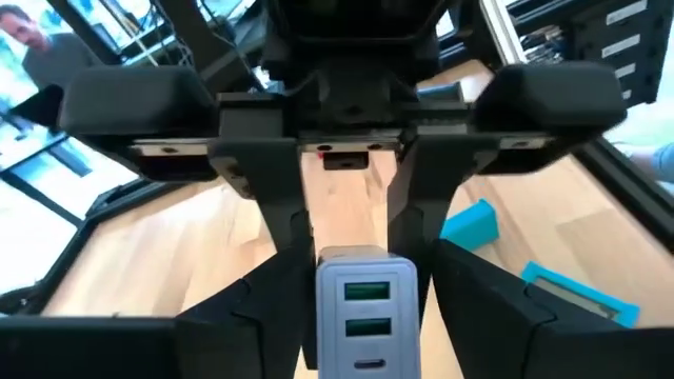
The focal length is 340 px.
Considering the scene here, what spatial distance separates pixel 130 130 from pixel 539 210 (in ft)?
0.953

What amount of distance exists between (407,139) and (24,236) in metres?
3.701

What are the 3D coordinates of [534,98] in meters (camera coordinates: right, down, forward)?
(0.053, -0.026, 0.091)

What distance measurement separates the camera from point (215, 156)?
0.107m

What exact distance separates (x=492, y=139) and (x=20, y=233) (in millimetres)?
3741

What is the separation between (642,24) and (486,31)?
206 millimetres

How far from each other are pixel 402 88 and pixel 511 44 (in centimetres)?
34.4

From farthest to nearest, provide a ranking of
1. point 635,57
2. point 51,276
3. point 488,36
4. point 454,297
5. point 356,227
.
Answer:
1. point 51,276
2. point 635,57
3. point 488,36
4. point 356,227
5. point 454,297

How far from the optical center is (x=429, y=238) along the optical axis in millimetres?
116

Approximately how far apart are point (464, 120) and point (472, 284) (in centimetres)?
7.0

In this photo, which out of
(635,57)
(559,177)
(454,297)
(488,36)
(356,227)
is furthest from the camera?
(635,57)

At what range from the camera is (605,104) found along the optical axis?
3.52 inches

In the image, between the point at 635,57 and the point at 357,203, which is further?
the point at 635,57

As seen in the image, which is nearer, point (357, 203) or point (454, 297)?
point (454, 297)

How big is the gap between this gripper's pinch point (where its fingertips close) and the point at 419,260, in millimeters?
18

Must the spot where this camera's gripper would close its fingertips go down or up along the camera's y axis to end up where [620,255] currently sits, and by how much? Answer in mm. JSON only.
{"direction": "down", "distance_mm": 23}

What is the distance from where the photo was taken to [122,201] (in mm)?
623

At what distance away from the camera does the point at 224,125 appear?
4.51 inches

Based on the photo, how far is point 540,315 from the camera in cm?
6.0

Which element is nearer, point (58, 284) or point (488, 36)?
point (488, 36)

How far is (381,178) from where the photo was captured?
0.387 meters

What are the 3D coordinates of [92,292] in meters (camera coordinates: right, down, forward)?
(-0.356, 0.142, 0.485)

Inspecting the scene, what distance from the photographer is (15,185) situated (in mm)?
2458

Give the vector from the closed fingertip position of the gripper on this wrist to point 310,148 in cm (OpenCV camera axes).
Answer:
(-2.2, -3.6, 2.3)

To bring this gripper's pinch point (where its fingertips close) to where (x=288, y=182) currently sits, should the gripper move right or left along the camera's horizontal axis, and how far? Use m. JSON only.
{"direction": "left", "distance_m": 0.027}

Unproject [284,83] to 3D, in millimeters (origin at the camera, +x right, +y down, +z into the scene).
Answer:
(-20, -39, 123)

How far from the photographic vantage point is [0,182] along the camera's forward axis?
2.498m
